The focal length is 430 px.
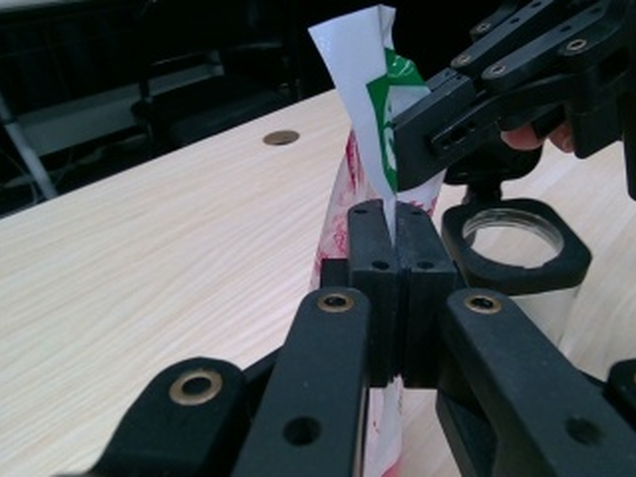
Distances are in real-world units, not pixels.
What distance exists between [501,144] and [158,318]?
0.283 metres

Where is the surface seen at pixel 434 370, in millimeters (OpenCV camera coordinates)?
(23, 27, 85)

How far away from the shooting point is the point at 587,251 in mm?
228

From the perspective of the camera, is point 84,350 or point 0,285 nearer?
point 84,350

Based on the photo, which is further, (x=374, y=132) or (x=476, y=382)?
(x=374, y=132)

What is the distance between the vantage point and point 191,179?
523 millimetres

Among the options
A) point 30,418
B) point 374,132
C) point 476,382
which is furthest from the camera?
point 30,418

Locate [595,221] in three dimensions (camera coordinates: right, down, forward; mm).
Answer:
(258, -16, 378)

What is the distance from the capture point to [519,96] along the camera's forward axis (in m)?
0.149

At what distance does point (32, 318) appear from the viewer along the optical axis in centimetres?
36.2

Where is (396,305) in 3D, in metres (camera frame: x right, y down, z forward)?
(0.015, 0.013, 0.083)

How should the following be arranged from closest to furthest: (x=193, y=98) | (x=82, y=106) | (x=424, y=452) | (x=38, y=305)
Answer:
1. (x=424, y=452)
2. (x=38, y=305)
3. (x=193, y=98)
4. (x=82, y=106)

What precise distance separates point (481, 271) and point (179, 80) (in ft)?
5.500

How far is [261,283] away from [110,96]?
1.546m

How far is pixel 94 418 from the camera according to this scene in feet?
0.928

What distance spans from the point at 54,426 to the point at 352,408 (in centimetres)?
30.0

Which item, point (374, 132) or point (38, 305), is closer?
point (374, 132)

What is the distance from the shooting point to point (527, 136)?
0.592 feet

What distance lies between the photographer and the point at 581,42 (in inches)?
5.42

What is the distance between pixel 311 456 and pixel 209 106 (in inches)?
51.61

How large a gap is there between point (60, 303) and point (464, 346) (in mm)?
389

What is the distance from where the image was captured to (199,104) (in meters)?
1.283

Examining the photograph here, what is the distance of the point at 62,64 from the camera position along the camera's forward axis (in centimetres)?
164.2
